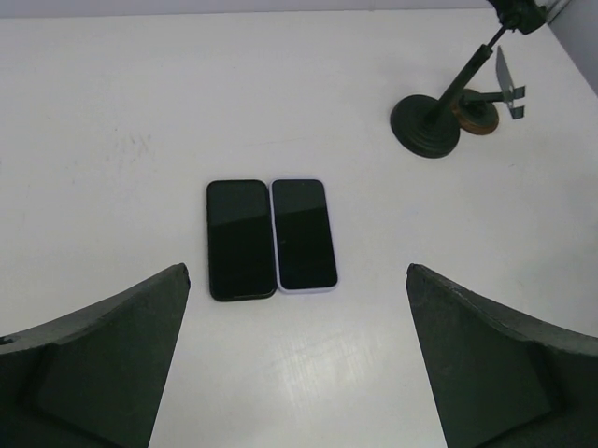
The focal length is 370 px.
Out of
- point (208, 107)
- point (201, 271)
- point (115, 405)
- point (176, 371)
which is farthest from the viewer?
point (208, 107)

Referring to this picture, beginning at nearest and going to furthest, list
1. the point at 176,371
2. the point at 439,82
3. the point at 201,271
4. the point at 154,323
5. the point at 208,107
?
the point at 154,323, the point at 176,371, the point at 201,271, the point at 208,107, the point at 439,82

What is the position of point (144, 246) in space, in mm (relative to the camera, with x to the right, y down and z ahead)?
(-178, 19, 414)

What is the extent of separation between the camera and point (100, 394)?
0.279 ft

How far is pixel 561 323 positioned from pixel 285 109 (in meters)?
0.48

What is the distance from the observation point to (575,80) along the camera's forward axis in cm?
70.3

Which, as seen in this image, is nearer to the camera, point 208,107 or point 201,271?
point 201,271

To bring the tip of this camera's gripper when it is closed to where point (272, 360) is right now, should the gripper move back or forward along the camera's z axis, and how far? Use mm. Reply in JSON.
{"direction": "forward", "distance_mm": 245}

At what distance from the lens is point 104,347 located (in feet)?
0.28

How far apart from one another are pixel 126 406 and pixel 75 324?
0.03m

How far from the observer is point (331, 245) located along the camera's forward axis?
45.2 cm

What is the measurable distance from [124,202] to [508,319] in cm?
43.2

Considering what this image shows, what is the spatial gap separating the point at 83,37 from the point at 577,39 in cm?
93.2

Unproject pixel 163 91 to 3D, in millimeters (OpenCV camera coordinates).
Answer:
(-190, -190, 501)

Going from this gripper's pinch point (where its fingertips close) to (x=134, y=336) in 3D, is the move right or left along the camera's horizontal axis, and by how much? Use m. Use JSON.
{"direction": "left", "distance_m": 0.045}

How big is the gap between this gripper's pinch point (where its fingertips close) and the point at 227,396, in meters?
0.28

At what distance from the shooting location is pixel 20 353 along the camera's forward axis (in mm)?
63

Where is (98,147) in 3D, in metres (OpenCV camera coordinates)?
(-0.251, -0.102, 0.450)

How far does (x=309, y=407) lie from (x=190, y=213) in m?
0.26

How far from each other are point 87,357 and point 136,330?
23mm

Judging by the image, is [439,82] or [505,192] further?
[439,82]

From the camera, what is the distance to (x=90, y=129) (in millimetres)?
458

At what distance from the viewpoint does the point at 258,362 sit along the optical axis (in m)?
0.39

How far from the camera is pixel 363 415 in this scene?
15.43 inches

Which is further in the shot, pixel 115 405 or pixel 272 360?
pixel 272 360

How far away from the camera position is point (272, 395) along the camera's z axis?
0.38m

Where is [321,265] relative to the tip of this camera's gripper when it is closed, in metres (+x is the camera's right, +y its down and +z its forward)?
(0.026, 0.025, 0.289)
